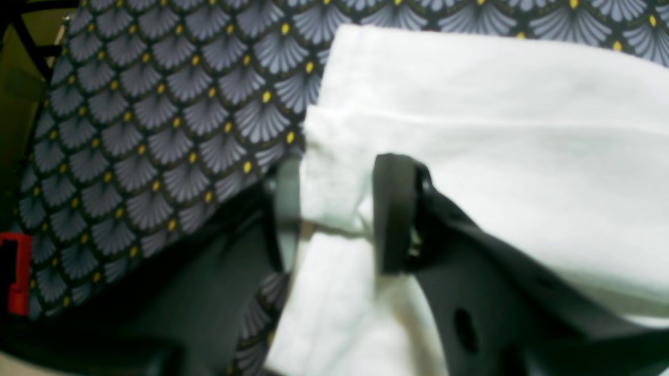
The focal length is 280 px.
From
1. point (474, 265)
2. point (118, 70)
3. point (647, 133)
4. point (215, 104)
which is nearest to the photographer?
point (474, 265)

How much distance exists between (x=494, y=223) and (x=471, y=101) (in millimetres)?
53

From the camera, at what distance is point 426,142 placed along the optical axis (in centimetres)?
12.3

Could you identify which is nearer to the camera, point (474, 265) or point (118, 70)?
point (474, 265)

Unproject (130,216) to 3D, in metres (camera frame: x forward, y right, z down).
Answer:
(0.168, -0.125, 0.015)

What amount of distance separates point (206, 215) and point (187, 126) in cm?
5.7

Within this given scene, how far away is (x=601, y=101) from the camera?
108 millimetres

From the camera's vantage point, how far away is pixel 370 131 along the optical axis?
12.6 cm

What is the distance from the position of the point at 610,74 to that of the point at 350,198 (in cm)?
11.2

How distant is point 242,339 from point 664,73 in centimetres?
20.9

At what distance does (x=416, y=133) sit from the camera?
12.4cm

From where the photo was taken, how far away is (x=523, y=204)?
0.114 meters

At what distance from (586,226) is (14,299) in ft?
1.063

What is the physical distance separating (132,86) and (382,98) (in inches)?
6.54

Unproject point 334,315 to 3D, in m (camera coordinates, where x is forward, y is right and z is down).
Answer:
(0.117, -0.002, 0.052)

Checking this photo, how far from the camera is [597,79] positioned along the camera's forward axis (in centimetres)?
10.9

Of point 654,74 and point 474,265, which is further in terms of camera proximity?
point 654,74

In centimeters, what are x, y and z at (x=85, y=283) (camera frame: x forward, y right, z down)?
(17.0, -15.5, 5.6)

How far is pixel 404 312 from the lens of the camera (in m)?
0.113

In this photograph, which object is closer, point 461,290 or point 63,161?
point 461,290

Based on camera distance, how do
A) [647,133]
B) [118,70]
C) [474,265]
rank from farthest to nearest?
[118,70] > [647,133] > [474,265]

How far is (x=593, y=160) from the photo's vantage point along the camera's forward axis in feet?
0.355

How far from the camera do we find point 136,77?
0.184 m
